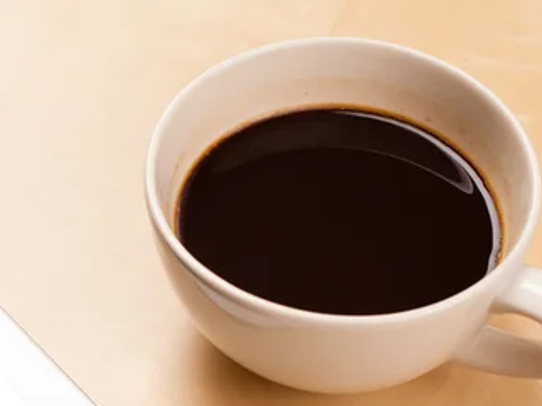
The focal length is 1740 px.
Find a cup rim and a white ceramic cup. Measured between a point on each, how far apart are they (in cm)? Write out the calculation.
Cup rim: at (293, 310), depth ≈ 40.2 cm
White ceramic cup: at (391, 332), depth ≈ 40.2 cm
Difference in the image plane ≈ 2.3 cm
Depth difference = 40.2 - 40.2 = 0.0 cm
Straight-line distance = √(difference in the image plane² + depth difference²) = √(2.3² + 0.0²) = 2.3 cm
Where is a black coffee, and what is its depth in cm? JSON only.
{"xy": [339, 214], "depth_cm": 44.8}
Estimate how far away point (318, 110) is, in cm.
46.5
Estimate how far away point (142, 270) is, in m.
0.493
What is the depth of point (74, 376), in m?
0.471
